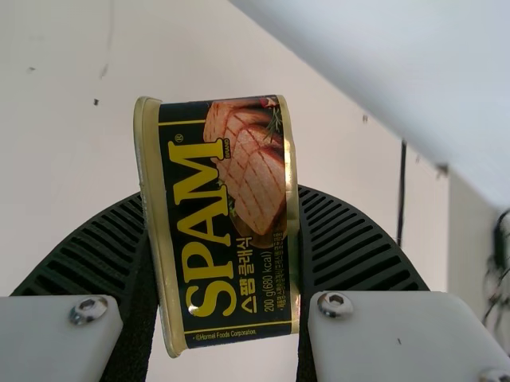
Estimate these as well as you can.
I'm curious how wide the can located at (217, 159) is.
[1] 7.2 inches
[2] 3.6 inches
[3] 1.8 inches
3
